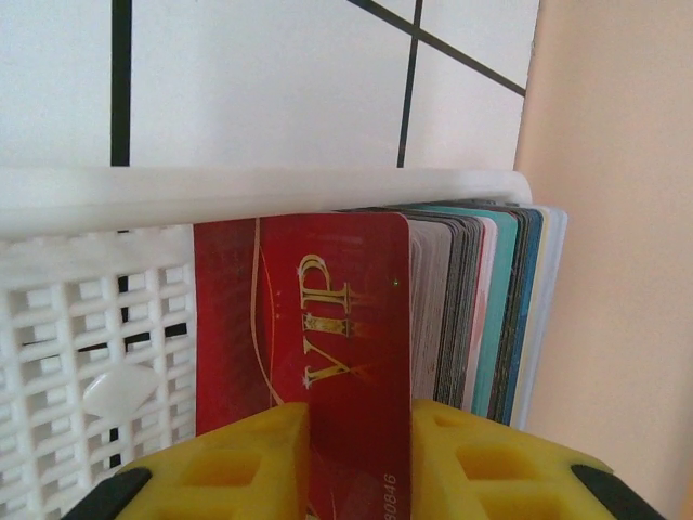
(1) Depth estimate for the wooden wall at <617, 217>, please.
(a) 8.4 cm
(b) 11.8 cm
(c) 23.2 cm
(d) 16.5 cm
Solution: (c)
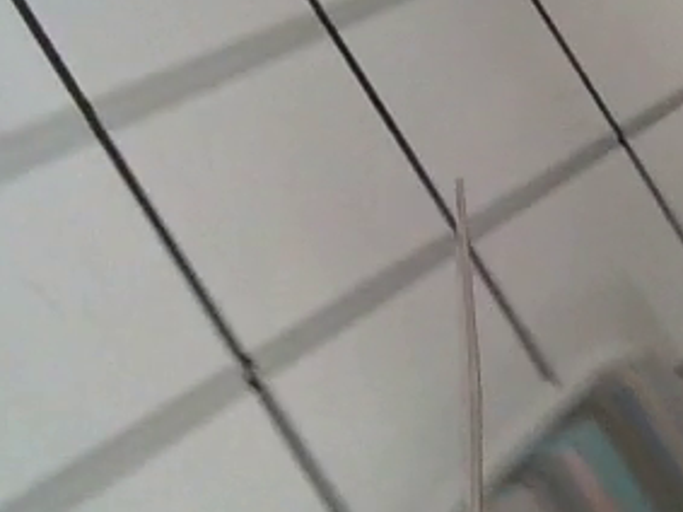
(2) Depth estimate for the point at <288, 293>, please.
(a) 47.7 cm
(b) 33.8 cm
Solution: (b)
